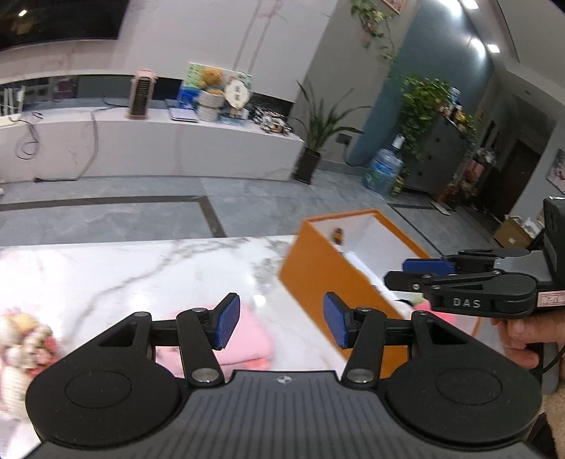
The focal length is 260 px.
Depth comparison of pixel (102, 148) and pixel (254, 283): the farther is pixel (102, 148).
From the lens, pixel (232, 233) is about 114 cm away.
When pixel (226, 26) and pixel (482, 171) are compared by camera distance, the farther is pixel (482, 171).
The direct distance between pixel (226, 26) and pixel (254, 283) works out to 145 cm.
